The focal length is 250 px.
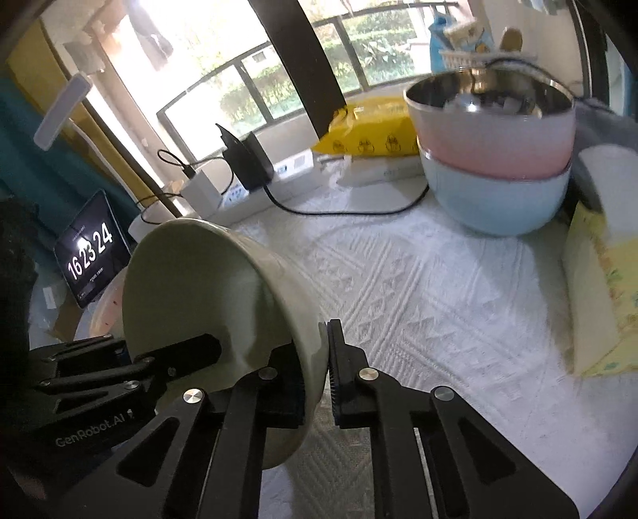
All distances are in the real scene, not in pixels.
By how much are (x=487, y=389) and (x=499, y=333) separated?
34mm

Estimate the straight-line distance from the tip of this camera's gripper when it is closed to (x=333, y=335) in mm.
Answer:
30

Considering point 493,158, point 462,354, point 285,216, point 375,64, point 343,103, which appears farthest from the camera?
point 375,64

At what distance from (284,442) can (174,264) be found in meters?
0.105

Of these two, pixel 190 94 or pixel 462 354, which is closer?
pixel 462 354

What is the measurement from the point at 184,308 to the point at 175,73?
78.13 inches

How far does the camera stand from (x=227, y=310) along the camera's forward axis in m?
0.141

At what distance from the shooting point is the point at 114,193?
1.094 ft

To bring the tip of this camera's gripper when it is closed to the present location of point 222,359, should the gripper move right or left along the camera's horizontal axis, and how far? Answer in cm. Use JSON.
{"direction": "left", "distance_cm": 6.1}

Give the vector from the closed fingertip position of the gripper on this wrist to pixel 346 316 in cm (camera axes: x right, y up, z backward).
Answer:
(2.0, -0.1, -3.5)

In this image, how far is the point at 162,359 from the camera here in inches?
3.90

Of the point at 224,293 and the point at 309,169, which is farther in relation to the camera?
the point at 309,169

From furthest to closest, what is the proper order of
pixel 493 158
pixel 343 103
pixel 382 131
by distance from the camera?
pixel 343 103 > pixel 382 131 > pixel 493 158

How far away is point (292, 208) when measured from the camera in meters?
0.281

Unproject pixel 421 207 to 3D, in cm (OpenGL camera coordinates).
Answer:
(9.3, 4.7, -19.8)

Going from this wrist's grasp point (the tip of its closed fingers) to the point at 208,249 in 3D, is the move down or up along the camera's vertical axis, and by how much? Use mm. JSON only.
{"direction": "up", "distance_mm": 43}

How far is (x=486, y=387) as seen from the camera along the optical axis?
9.5 centimetres

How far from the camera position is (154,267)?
0.111m

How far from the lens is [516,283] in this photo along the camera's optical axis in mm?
119

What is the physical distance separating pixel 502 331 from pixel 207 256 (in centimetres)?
17.2

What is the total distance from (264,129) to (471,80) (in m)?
1.768

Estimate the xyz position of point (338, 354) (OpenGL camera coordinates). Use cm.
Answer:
(0.9, -3.5, -8.8)

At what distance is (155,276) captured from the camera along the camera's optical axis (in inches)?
4.48

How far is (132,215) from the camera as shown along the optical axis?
0.379 m

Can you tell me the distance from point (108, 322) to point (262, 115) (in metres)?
1.783

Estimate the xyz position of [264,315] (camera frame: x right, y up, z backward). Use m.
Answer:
(-0.030, -0.031, -0.138)

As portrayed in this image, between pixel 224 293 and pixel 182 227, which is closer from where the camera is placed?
pixel 182 227
